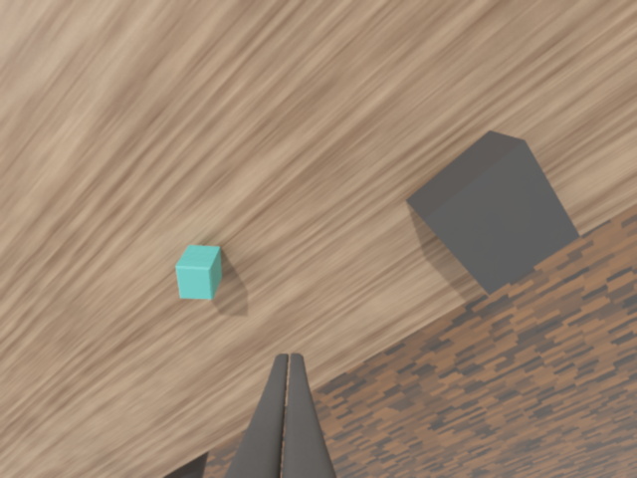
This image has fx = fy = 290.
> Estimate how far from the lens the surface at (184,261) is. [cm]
18.7
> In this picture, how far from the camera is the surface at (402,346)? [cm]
125.7
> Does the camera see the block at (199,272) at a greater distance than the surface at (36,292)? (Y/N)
N
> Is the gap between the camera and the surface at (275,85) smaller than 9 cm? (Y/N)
N
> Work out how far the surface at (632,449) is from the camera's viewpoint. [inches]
72.5
